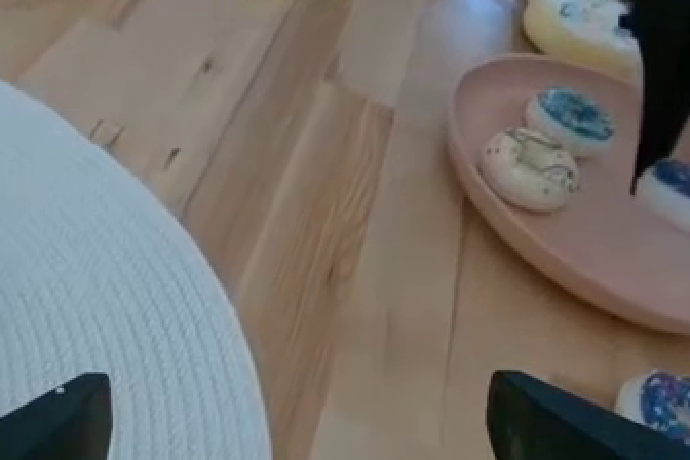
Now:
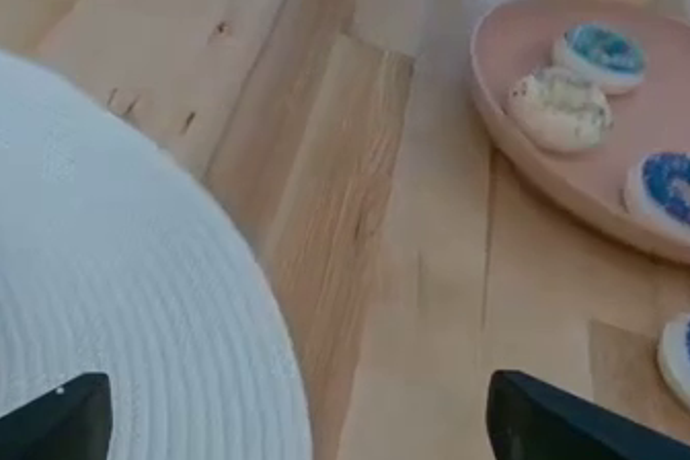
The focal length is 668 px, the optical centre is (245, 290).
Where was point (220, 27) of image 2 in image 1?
[207, 66]
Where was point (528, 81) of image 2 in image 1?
[502, 138]
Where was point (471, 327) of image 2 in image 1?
[436, 377]
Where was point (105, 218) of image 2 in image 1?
[82, 249]
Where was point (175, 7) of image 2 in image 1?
[164, 43]
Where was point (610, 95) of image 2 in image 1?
[579, 158]
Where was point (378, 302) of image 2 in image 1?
[347, 348]
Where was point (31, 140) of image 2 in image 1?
[13, 166]
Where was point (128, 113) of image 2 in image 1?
[111, 146]
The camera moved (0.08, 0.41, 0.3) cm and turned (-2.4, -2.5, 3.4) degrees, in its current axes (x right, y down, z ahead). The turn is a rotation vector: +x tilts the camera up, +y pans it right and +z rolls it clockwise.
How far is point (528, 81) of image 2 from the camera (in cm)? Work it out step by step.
Match in image 1: (502, 138)
Lens distortion: small
With the camera's turn undone = (502, 138) rotated by (2.4, 2.5, -3.4) degrees = (528, 89)
Shift in y = 89 - 81 = 8 px, too small to triangulate
Depth ≈ 31.5 cm
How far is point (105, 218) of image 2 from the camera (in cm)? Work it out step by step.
Match in image 1: (82, 249)
Lens distortion: small
With the camera's turn undone = (82, 249) rotated by (2.4, 2.5, -3.4) degrees = (109, 230)
Shift in y = 230 - 218 = 12 px
Pixels from centre = 230 - 290 = -60 px
Depth = (focal length × move down - pixels from centre × move ahead) / shift = (668 × 0.41 - (-60) × 0.3) / 12 = (273.88 - (-18)) / 12 = 291.88 / 12 = 24.3 cm
